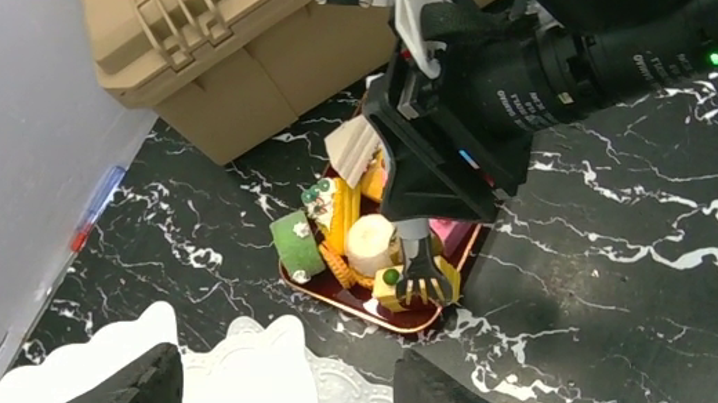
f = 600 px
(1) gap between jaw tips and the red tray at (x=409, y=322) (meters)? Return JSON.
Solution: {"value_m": 0.38}
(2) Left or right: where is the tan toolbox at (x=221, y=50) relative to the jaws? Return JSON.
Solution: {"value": "left"}
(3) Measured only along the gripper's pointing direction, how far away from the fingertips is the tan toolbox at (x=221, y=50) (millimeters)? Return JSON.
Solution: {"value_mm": 393}
